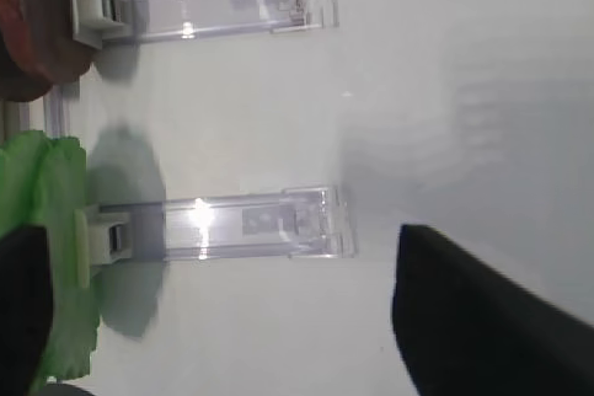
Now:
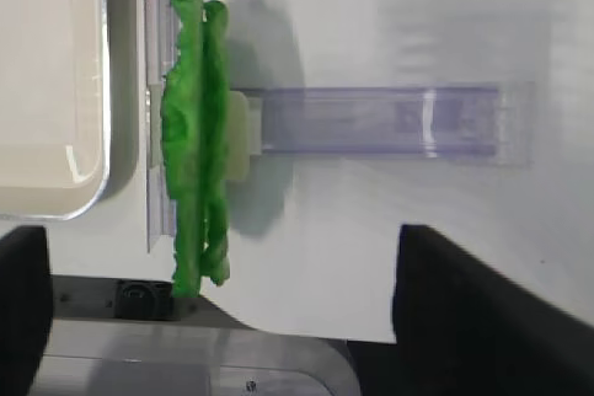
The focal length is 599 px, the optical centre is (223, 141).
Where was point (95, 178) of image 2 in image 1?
out of view
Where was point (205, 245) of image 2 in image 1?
hidden
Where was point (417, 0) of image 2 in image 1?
[249, 122]
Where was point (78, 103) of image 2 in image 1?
out of view
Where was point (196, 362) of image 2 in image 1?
out of view
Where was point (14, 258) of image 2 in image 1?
on the gripper
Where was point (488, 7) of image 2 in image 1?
[307, 124]
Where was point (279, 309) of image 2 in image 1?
out of view
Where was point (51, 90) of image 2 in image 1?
out of view
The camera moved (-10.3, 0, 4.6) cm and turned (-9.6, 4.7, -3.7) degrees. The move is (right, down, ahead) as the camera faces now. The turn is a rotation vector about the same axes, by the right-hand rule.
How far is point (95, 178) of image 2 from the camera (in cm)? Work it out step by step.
In image 1: out of view, so can't triangulate
Estimated depth ~ 31.5 cm
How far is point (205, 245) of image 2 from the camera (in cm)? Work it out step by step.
In image 1: hidden, so can't triangulate
Estimated depth ~ 21.6 cm
